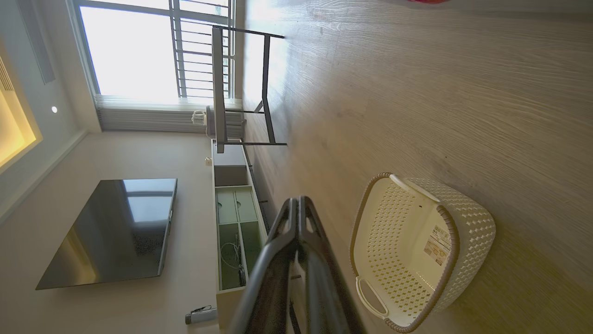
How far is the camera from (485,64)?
427mm

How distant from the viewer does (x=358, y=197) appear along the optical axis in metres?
0.829

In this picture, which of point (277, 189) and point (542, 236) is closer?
point (542, 236)

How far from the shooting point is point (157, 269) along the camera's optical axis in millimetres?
1496

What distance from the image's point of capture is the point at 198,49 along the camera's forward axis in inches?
130.80

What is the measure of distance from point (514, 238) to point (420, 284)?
0.251 meters

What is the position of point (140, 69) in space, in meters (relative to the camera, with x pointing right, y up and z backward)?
(-2.208, 1.367, -3.216)

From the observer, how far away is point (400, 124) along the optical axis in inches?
25.18

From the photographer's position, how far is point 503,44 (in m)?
0.395

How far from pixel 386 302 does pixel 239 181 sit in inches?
75.46

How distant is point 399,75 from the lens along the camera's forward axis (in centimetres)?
63.8

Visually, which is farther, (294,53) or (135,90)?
(135,90)

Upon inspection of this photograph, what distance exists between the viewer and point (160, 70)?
10.799 ft

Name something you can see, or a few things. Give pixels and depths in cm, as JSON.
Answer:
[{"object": "wall screen", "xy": [111, 232], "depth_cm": 166.8}, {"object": "cabinet", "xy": [236, 223], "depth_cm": 163.3}]

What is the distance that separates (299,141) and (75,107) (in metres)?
3.231

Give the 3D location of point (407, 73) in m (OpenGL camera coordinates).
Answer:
(0.302, 0.249, -0.612)

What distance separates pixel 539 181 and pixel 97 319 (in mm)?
1995

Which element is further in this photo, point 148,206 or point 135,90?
point 135,90
